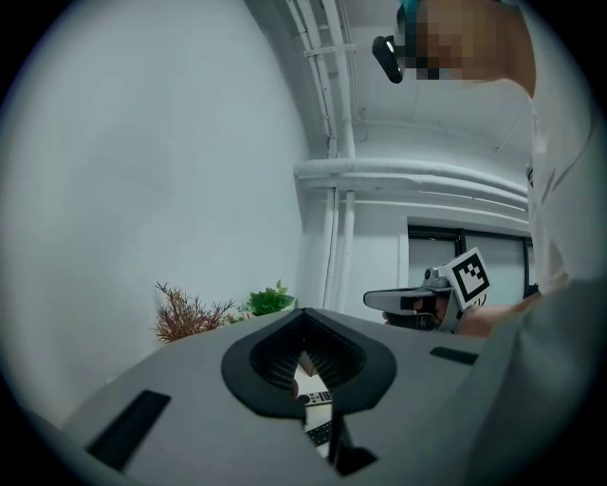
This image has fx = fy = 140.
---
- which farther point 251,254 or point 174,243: point 251,254
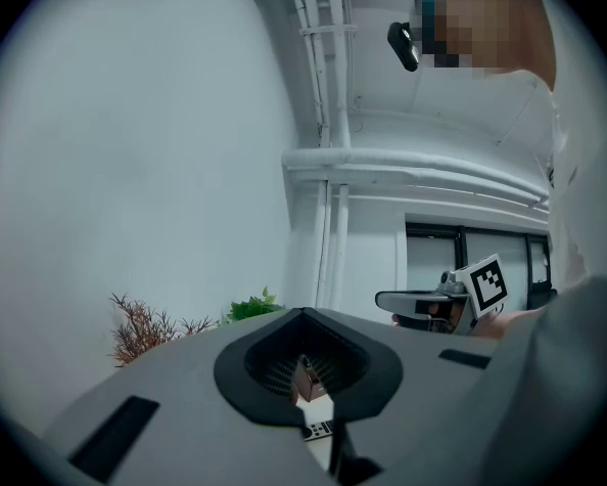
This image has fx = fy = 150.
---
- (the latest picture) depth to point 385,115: 1493 millimeters
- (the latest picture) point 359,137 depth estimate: 1465 millimeters
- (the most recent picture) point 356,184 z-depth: 1296 millimeters
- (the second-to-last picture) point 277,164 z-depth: 965 millimeters
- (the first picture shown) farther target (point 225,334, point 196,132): point 196,132
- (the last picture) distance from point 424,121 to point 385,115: 563 millimeters
